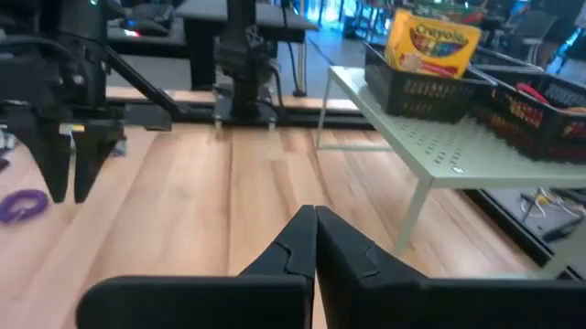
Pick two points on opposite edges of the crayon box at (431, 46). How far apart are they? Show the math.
Actual size ≈ 9.5 cm
Edge pixels: (388, 37), (471, 56)
Size in pixels = sqrt((471 - 388)^2 + (56 - 37)^2) = 85 px
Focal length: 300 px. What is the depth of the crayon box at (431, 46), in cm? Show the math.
Depth = focal length * actual size / size in pixels = 300 * 9.5 / 85 = 33.5 cm
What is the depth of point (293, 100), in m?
0.759
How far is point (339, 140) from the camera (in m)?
0.608
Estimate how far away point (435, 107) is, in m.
0.323
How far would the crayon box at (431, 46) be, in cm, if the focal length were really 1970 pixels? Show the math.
Depth = focal length * actual size / size in pixels = 1970 * 9.5 / 85 = 220.2 cm
